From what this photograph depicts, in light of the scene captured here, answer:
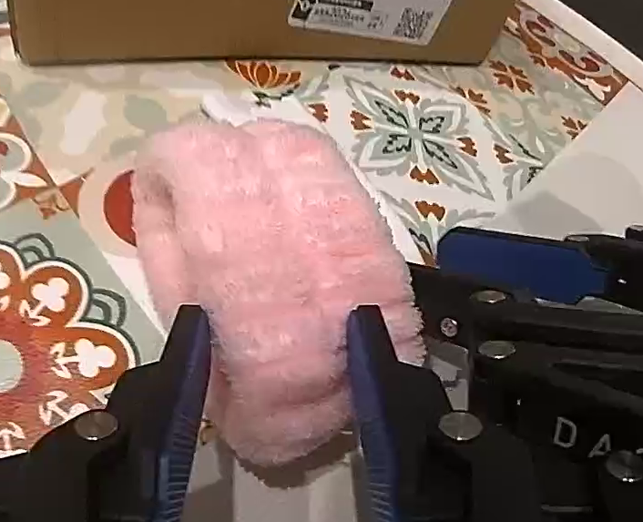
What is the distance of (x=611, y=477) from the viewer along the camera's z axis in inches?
2.75

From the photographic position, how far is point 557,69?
30.3 cm

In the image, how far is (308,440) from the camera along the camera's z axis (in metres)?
0.121

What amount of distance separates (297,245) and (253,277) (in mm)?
12

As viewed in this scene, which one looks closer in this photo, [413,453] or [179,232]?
[413,453]

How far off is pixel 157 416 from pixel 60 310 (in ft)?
0.278

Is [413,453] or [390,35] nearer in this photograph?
[413,453]

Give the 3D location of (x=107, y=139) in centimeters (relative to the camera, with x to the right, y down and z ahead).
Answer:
(-7.8, -4.3, 19.0)

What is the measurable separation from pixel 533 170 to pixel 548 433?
17.8 cm

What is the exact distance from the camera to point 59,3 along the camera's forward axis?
0.177 metres

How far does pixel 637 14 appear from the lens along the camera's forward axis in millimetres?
381

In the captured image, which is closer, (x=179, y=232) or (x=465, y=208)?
(x=179, y=232)

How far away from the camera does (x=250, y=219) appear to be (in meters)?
0.119

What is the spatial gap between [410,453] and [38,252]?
0.130 m

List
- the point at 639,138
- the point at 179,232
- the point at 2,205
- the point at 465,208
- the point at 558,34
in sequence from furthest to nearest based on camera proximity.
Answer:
the point at 558,34
the point at 639,138
the point at 465,208
the point at 2,205
the point at 179,232

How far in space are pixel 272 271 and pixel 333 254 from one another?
0.55 inches

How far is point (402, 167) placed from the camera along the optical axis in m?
0.218

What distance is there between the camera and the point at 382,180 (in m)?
0.211

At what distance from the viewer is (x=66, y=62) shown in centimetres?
20.7

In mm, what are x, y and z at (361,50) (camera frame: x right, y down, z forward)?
(19, -96, 244)

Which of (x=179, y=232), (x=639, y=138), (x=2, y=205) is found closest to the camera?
(x=179, y=232)

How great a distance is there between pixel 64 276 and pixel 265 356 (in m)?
0.081

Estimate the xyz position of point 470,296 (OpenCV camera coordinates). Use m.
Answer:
(0.035, 0.009, 0.128)
